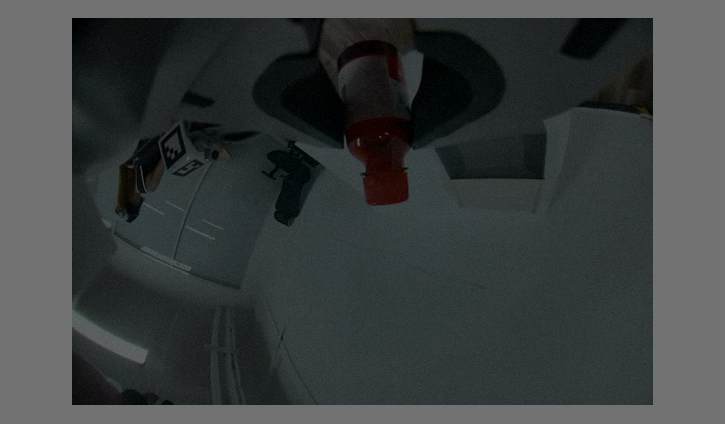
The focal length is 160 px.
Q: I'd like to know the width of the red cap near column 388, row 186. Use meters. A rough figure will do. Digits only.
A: 0.03
